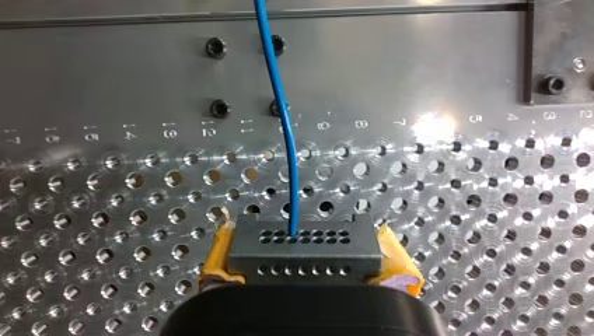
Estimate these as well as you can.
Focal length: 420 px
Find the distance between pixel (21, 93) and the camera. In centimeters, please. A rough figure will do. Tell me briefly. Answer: Around 21 cm.
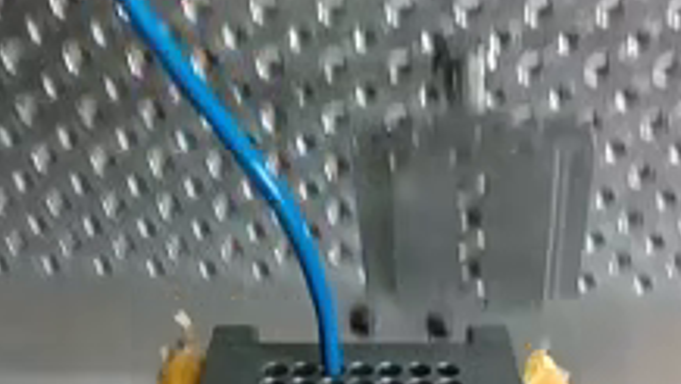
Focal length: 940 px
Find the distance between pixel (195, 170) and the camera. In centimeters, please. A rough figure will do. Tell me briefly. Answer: Around 36 cm.
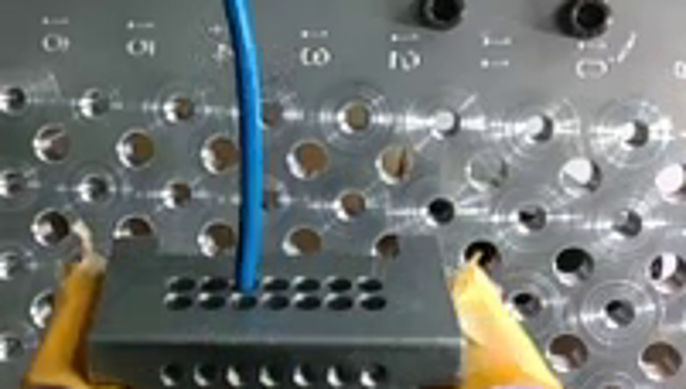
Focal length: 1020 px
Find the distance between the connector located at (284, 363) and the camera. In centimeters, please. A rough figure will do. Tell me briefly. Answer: Around 11 cm.
